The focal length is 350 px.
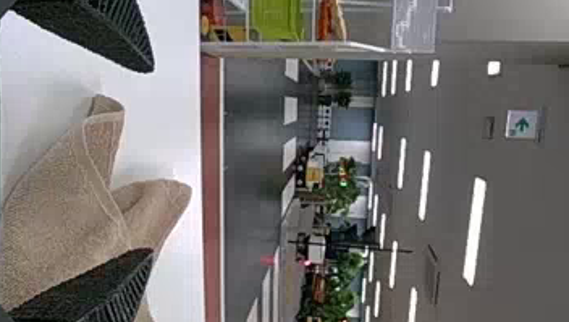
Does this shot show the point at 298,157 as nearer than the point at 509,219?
No

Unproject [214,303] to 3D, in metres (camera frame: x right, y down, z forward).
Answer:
(-0.637, 1.292, 3.186)

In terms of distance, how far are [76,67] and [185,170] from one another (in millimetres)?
256

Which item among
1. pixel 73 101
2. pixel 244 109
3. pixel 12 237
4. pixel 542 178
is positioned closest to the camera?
pixel 12 237

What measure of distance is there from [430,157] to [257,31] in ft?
17.75

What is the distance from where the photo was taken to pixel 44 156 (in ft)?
0.92

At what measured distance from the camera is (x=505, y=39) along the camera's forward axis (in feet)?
6.26

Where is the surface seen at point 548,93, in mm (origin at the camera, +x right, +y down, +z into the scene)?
(2150, -553, 2767)

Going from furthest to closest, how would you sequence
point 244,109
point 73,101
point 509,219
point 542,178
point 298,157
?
point 298,157 → point 244,109 → point 509,219 → point 542,178 → point 73,101

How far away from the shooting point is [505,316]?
3286mm

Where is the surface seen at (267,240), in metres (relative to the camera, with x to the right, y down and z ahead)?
(-0.269, 1.267, 5.619)

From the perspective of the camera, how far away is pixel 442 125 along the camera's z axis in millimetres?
5610

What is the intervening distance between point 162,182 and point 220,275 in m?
3.16

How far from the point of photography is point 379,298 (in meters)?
8.73

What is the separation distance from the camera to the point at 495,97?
12.231 ft

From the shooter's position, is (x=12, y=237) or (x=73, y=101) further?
(x=73, y=101)

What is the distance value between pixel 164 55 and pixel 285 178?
6.67 metres

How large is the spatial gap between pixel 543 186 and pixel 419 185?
4091 millimetres

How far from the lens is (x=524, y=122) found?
2.82 meters

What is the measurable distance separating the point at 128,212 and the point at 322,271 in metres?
10.01

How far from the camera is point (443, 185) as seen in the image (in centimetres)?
537.6

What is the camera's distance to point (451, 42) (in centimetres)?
202.0

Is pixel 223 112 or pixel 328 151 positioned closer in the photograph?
pixel 223 112
